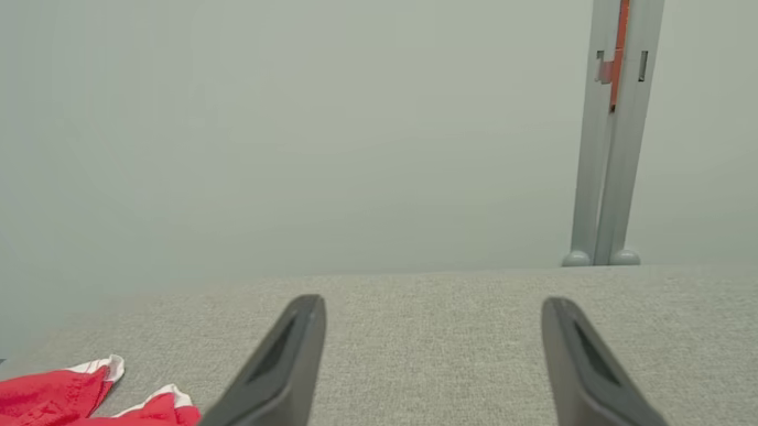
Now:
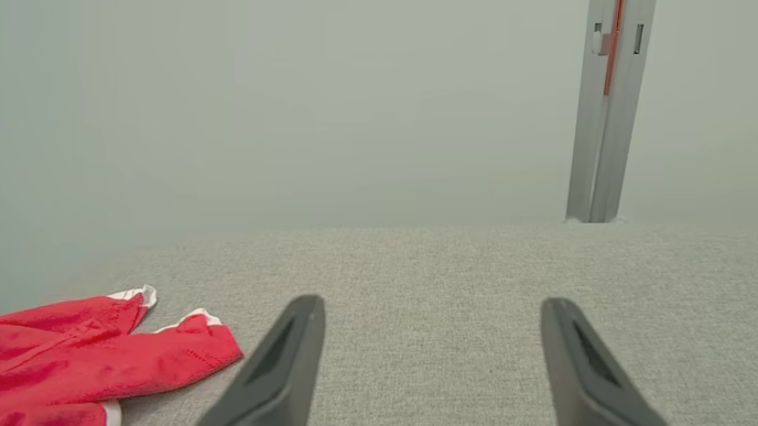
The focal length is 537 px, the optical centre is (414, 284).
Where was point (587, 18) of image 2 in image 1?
[589, 43]
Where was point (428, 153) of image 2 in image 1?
[424, 186]
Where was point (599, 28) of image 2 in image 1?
[602, 55]
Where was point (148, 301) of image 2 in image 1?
[114, 373]
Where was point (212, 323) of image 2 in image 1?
[181, 403]
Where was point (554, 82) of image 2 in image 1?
[555, 111]
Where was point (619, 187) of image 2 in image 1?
[626, 218]
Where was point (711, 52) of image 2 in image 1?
[719, 77]
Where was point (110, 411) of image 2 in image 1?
out of view
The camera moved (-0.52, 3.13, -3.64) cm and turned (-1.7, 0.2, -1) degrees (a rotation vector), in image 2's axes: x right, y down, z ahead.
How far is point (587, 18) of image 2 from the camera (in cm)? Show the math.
Match in image 1: (589, 43)
Lens distortion: small
With the camera's turn undone = (589, 43) rotated by (1.7, -0.2, 1) degrees = (594, 27)
Shift in y = 27 − 18 = 9 px, too small to triangulate
Depth ≈ 65.0 cm
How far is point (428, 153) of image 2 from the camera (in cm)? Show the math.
Match in image 1: (424, 186)
Lens distortion: small
With the camera's turn undone = (424, 186) rotated by (1.7, -0.2, 1) degrees = (424, 170)
Shift in y = 170 − 153 = 17 px
Pixels from centre = 170 − 284 = -114 px
Depth = (focal length × move down − pixels from centre × move ahead) / shift = (537 × 3.13 − (-114) × (-3.64)) / 17 = (1680.81 − 414.96) / 17 = 1265.85 / 17 = 74.5 cm
